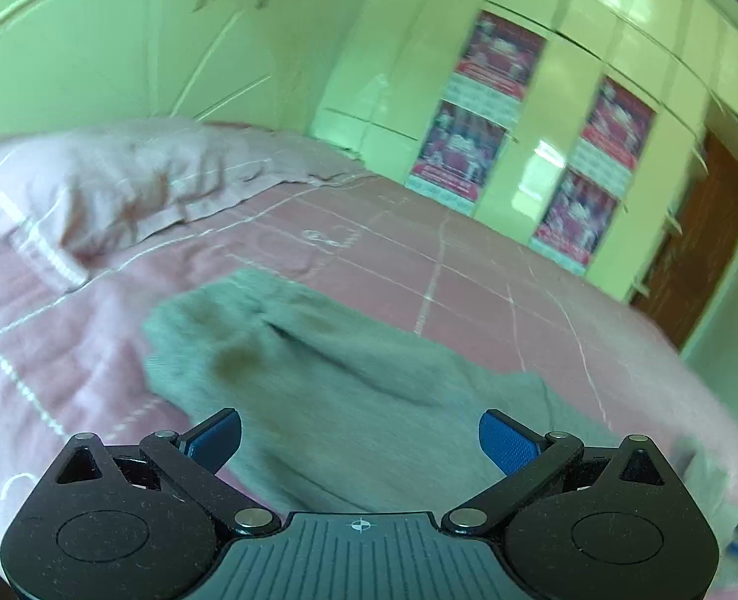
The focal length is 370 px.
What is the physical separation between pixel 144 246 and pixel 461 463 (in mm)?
363

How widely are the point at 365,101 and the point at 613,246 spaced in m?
1.61

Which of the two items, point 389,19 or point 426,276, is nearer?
point 426,276

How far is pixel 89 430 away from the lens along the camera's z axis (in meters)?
0.15

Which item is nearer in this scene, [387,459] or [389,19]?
[387,459]

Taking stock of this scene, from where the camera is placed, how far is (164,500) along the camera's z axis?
0.06 m

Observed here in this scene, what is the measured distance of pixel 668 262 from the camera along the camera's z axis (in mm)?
2053

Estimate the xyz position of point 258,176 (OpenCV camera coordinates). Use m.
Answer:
(-0.216, -0.247, 0.680)

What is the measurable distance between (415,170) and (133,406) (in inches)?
75.15

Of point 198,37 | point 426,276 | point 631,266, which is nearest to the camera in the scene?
point 426,276

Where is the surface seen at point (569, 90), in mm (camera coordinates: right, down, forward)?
(1071, -1139, 1521)

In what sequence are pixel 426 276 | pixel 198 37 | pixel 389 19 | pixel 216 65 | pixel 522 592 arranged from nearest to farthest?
pixel 522 592
pixel 426 276
pixel 198 37
pixel 216 65
pixel 389 19

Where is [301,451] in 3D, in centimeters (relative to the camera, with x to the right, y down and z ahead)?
(-3.7, 8.3, 18.8)

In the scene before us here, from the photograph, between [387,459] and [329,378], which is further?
[329,378]

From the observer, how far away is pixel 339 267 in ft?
1.58

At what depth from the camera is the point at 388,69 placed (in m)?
1.68

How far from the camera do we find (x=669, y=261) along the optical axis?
2.05m

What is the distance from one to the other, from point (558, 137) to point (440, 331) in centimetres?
178.7

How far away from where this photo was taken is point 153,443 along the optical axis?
0.08 meters

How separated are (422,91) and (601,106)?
3.301ft

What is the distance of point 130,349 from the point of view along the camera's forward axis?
0.21 metres

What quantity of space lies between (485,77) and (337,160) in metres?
1.06

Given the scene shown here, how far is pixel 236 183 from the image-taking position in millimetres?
610
